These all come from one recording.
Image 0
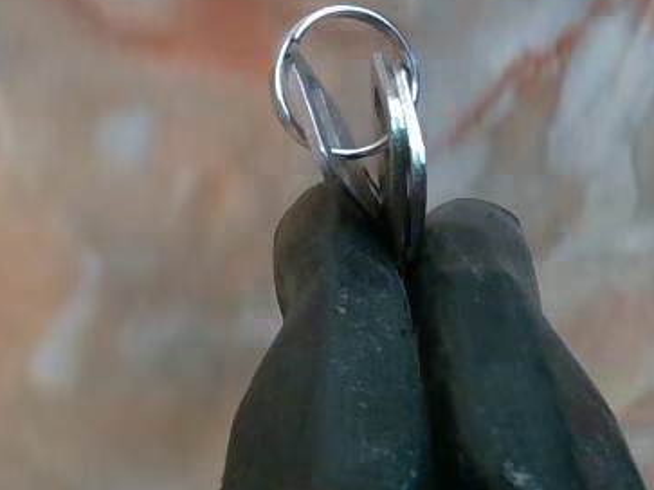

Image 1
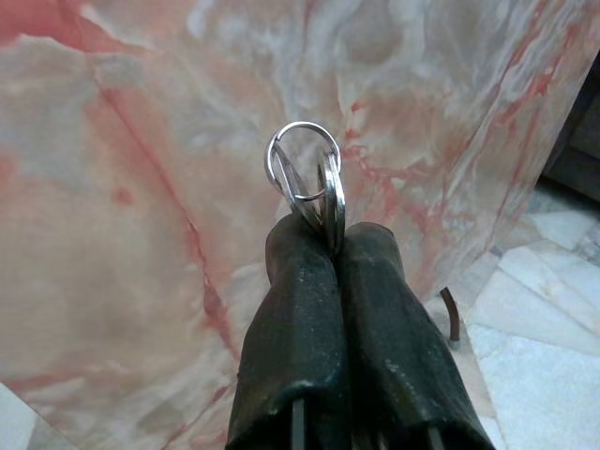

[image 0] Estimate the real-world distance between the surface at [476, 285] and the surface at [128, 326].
I get 10.4 cm.
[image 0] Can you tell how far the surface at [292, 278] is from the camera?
Looks like 8.1 cm.
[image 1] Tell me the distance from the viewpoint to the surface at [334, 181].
The depth is 8.3 cm.
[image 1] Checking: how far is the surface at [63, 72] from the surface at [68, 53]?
Roughly 0.9 cm in a straight line.
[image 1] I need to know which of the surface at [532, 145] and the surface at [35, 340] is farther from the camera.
The surface at [532, 145] lies farther out.
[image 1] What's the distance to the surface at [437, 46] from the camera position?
That's 32.7 cm.
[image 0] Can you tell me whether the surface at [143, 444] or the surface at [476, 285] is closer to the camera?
The surface at [476, 285] sits closer.
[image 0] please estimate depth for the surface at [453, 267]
It's roughly 7.6 cm from the lens.
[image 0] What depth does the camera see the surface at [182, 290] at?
Close to 16.2 cm.
